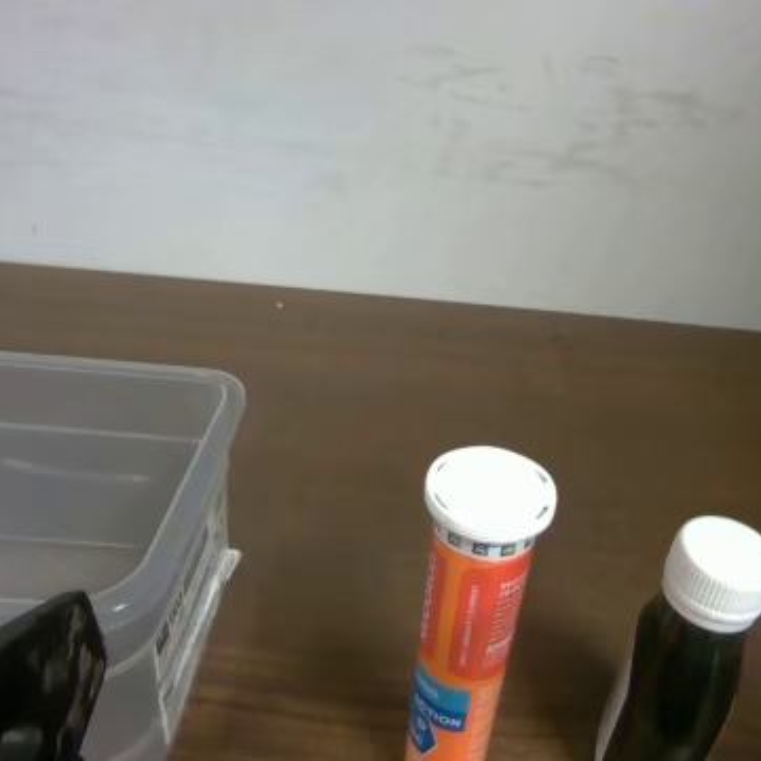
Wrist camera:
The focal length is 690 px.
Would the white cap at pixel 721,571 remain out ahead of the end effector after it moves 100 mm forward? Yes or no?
no
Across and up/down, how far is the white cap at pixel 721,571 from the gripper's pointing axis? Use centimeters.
7.9 right / 5.5 down
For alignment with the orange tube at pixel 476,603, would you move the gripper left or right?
right
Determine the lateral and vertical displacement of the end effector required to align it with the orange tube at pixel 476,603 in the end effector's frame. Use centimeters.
1.1 right / 5.4 down
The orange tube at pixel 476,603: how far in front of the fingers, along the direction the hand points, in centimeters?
6.4
